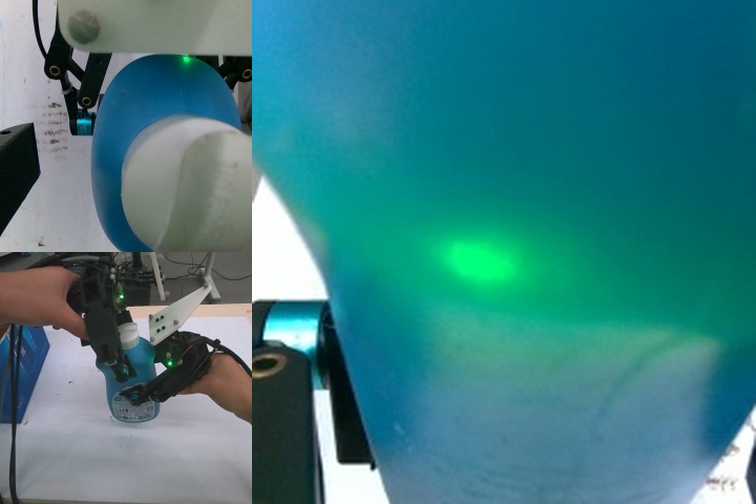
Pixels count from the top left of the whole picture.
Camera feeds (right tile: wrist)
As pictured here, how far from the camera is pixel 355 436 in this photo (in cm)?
9.0

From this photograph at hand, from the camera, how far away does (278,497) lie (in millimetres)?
48

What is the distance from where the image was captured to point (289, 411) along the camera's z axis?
0.196ft

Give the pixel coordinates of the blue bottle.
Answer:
(570, 201)

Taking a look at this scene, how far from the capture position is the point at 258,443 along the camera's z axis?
55 mm

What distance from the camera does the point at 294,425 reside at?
0.189 ft

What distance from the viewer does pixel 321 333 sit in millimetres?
86
